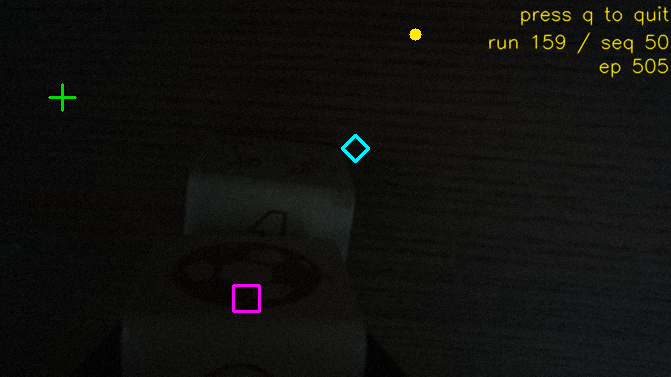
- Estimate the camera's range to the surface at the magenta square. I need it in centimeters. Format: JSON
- {"result_cm": 7.8}
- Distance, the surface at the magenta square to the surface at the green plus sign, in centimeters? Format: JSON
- {"result_cm": 7.6}
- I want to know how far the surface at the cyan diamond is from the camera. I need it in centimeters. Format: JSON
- {"result_cm": 13.2}
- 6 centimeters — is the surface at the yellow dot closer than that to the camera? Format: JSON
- {"result": false}
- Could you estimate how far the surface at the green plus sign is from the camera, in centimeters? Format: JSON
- {"result_cm": 12.2}
